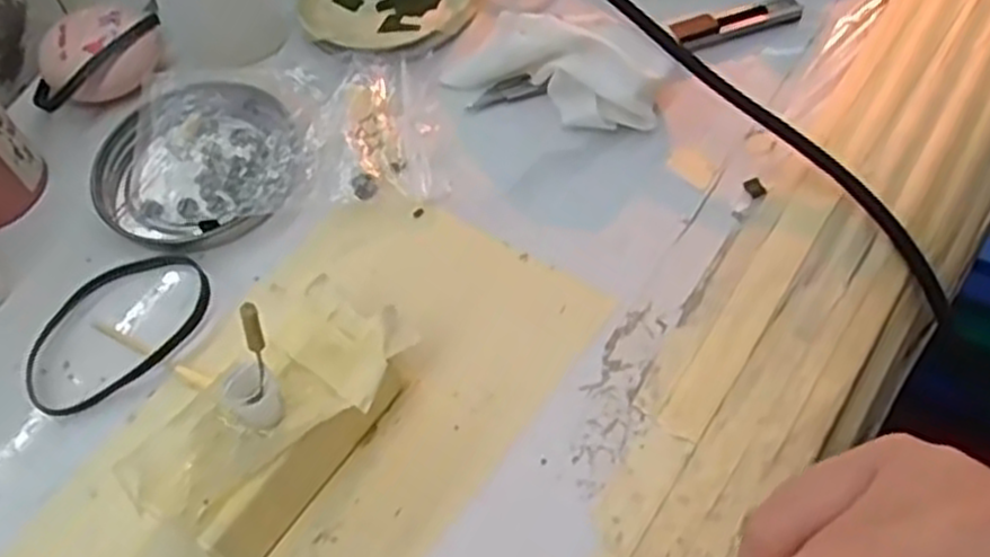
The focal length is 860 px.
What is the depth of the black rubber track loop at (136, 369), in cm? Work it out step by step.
Edge pixels: (28, 398), (202, 268)
Physical span ≈ 7.7 cm
Apparent span = √((202 - 28)² + (398 - 268)²) = 217 px
Depth = focal length × physical span / apparent span = 860 × 7.7 / 217 = 30.5 cm
